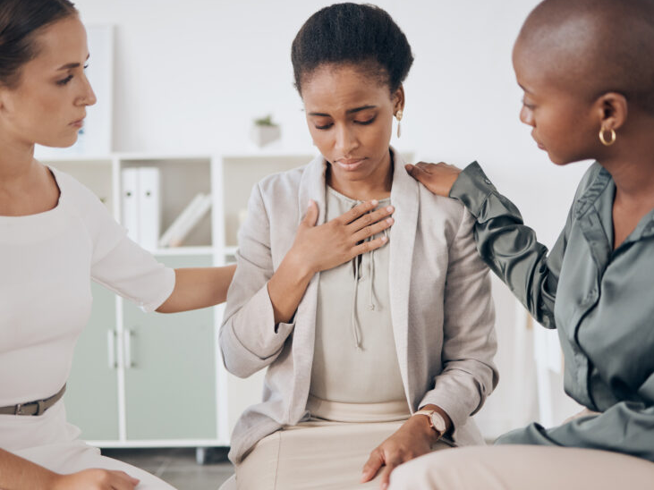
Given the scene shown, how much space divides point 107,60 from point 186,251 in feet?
3.50

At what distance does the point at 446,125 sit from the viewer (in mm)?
3576

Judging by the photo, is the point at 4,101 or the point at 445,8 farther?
the point at 445,8

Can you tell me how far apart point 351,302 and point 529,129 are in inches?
94.5

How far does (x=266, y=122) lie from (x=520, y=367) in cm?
165

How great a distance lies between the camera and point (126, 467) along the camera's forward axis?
132cm

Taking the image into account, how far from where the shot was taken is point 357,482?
122cm

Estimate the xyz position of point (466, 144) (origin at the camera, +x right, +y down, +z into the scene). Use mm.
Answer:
(668, -481, 3573)

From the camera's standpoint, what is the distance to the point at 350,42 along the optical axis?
53.4 inches

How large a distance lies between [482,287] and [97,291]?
2255mm

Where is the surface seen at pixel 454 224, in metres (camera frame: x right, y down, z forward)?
(0.24, -0.04, 1.41)

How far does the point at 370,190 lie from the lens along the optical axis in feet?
4.88

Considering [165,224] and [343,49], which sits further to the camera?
[165,224]

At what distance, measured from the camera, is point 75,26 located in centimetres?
125

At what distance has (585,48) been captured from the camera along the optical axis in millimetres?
995

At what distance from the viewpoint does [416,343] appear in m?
1.37

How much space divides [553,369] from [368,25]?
1816mm

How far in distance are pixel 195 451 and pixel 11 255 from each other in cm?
244

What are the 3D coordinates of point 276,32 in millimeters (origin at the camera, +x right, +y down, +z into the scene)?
(-241, -1021, 3594)

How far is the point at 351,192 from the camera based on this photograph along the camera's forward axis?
149 cm

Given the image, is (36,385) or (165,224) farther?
(165,224)
